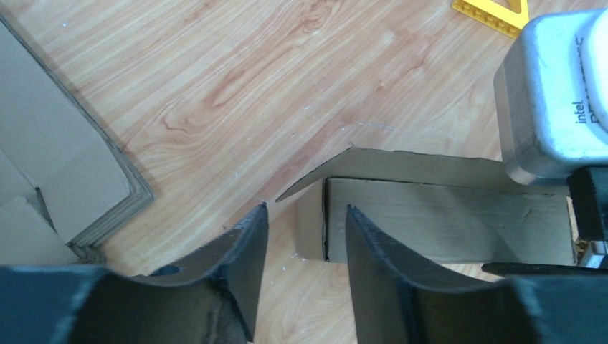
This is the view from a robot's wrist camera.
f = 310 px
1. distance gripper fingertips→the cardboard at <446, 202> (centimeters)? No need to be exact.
10 cm
